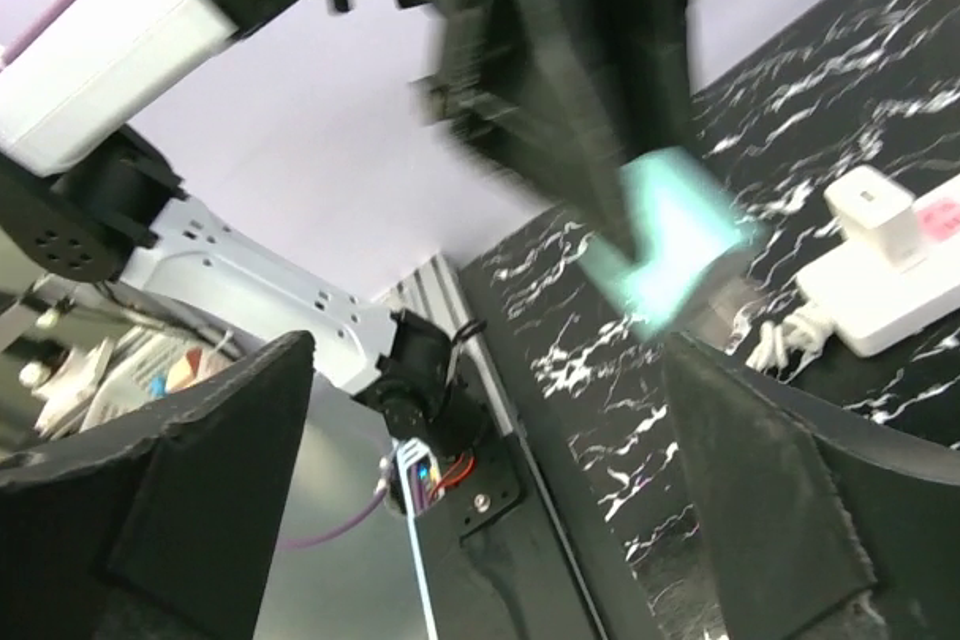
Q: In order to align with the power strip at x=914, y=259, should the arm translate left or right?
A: Right
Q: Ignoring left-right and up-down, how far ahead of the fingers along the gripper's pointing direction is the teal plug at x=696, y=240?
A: 3.8 cm
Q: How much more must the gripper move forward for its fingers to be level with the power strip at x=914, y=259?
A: 19.3 cm
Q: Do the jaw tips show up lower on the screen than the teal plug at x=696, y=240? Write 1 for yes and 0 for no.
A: 1
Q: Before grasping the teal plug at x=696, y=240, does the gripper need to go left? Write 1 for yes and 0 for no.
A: 0
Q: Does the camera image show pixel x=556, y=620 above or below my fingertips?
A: Below
